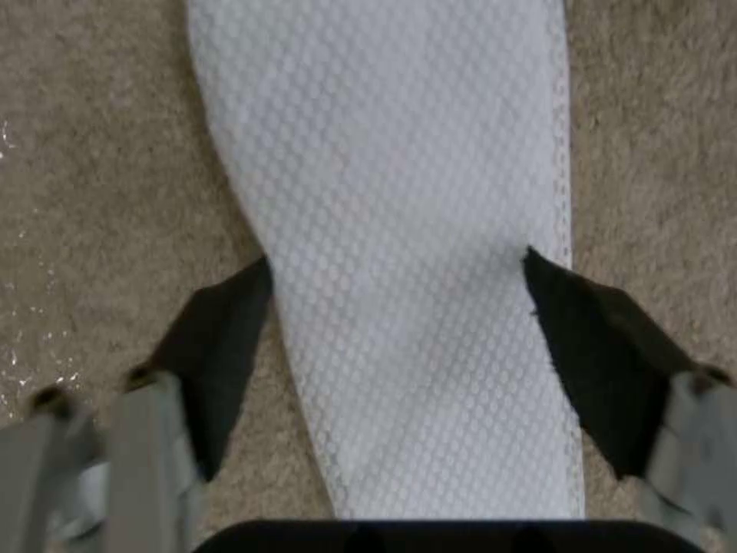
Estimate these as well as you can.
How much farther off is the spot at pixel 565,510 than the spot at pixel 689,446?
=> 7.5 cm
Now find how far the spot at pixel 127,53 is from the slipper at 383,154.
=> 8.2 cm
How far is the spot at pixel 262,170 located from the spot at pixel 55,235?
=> 6.7 cm
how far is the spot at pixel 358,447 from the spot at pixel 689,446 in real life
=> 9.6 cm
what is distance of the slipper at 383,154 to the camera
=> 12.6 cm
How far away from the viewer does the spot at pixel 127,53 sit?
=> 11.4 cm
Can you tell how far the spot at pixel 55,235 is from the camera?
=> 11.9 cm
